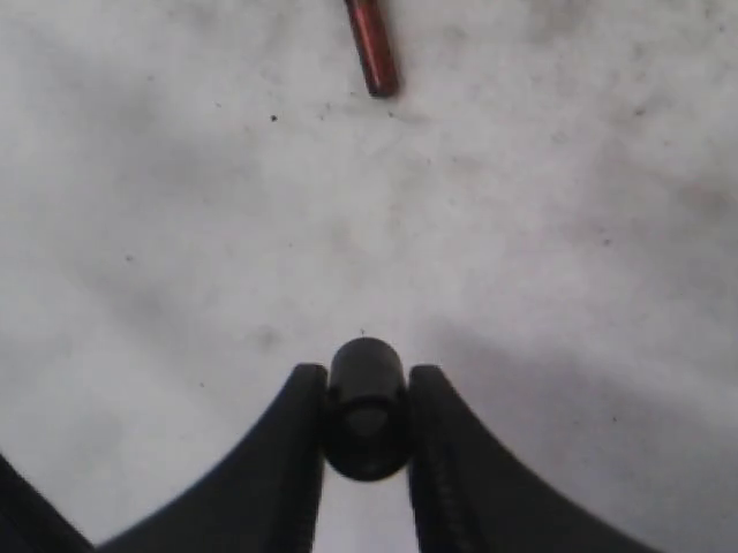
For the spot at (152,380) versus the black sleeve seen at (366,414), closer to the camera is the black sleeve seen at (366,414).
The spot at (37,417) sits deeper in the scene than the spot at (481,137), by 0.072m.
From where the picture was taken, the spot at (593,322) is about 0.153m away.
Measured from the camera, the spot at (204,351) is 0.201m away.
